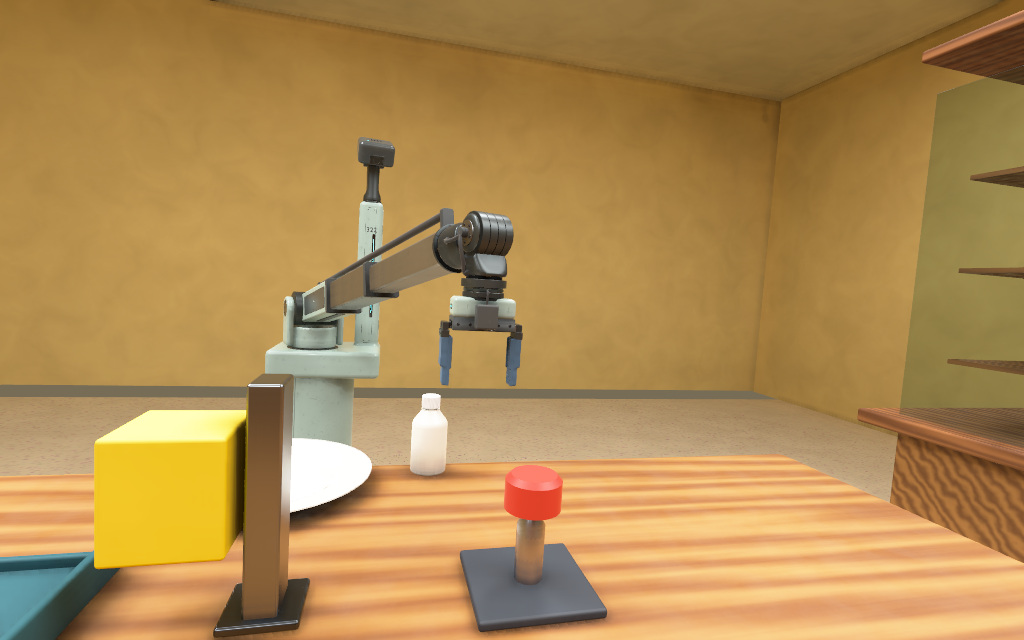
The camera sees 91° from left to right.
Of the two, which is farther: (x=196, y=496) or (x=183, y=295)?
(x=183, y=295)

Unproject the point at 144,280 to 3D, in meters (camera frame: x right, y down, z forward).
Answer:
(-3.286, -0.353, 4.477)

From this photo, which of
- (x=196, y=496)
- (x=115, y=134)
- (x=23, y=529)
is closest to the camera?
(x=196, y=496)

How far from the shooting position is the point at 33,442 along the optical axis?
3009mm

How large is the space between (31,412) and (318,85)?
11.367ft

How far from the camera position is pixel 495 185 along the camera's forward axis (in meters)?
5.162

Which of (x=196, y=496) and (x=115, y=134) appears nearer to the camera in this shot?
(x=196, y=496)

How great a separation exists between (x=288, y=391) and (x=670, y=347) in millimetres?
5789

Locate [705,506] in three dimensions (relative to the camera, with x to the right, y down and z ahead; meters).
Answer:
(0.253, 0.244, 0.656)

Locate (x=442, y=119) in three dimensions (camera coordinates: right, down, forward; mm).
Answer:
(-691, -1994, 4979)

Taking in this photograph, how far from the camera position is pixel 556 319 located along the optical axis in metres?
5.446

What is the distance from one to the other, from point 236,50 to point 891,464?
20.696 feet

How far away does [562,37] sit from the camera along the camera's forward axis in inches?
184.62

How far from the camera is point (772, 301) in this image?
5.842 m

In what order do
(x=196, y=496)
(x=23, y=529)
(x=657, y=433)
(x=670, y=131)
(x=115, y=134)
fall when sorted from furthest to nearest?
(x=670, y=131)
(x=115, y=134)
(x=657, y=433)
(x=23, y=529)
(x=196, y=496)

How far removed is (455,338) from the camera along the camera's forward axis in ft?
17.050

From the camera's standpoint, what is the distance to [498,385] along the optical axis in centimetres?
535.2

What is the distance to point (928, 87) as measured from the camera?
13.889ft

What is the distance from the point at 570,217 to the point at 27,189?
4.851 metres

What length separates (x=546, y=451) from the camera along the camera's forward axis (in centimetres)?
341.7

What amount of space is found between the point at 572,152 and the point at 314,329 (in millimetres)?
4315

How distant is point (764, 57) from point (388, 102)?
365.9 centimetres

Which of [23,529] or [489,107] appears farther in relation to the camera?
[489,107]
